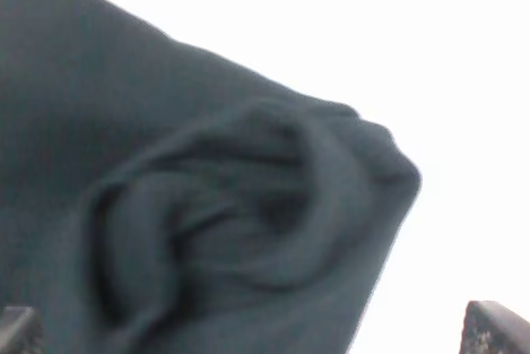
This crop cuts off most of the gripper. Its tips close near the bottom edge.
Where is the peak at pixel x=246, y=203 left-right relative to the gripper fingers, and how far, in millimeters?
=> 12 millimeters right, more or less.
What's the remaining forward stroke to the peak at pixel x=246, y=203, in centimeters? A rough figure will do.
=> 18 centimeters ahead.
